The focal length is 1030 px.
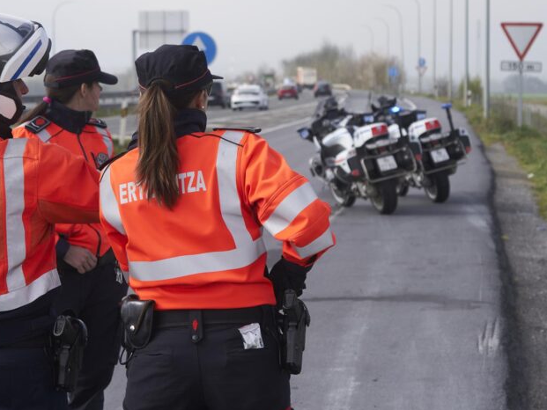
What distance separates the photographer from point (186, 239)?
120 inches

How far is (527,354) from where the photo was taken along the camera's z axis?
255 inches

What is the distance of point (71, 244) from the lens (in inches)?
155

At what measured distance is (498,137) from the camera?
1069 inches

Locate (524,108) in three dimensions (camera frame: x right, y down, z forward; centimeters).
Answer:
(804, -309, 3347)

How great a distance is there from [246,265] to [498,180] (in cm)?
1463

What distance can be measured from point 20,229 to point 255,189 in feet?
2.26

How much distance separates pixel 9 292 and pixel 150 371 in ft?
1.54

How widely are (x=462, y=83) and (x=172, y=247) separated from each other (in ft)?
213

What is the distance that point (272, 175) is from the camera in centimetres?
299

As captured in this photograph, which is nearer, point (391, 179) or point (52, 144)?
point (52, 144)

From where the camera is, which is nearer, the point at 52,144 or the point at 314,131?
the point at 52,144

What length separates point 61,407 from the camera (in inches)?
120

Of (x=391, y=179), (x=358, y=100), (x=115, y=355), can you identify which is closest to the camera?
(x=115, y=355)

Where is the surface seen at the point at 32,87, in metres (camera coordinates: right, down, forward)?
(-14.15, -6.90, 60.18)

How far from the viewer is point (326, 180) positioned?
1416 cm

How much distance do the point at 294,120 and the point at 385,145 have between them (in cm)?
2904

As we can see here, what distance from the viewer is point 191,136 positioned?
3.12m

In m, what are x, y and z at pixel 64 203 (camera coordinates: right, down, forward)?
(-0.62, 0.00, 3.06)

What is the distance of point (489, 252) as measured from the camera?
10.2 meters

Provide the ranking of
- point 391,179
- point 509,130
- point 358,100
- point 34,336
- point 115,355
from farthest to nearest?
point 509,130 → point 358,100 → point 391,179 → point 115,355 → point 34,336

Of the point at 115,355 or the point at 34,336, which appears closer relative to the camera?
the point at 34,336

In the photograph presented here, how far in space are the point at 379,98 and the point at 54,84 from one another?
35.6 feet
